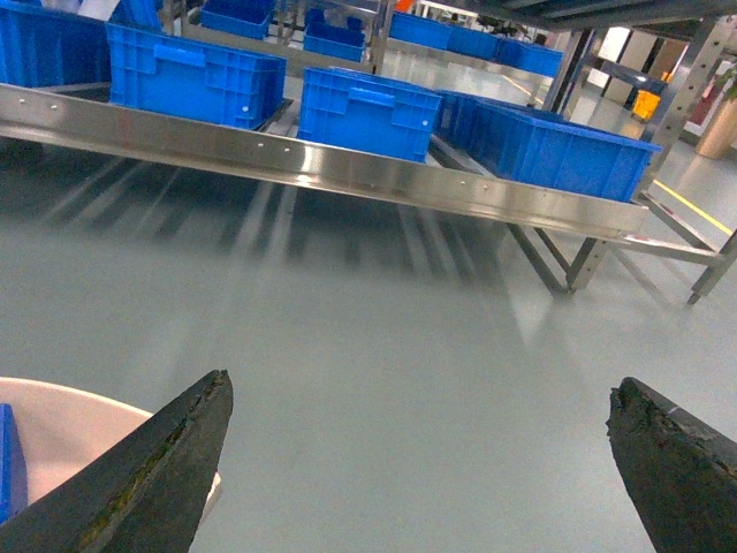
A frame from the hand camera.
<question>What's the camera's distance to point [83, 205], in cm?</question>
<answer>131.1 centimetres.</answer>
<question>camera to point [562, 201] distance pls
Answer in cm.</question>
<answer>113.6 centimetres.</answer>
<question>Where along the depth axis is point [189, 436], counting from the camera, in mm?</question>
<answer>78 millimetres.</answer>
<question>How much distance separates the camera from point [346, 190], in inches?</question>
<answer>41.6 inches.</answer>
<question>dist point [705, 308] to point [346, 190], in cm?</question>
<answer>135.7 centimetres.</answer>
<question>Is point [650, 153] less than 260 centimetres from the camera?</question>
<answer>Yes.</answer>
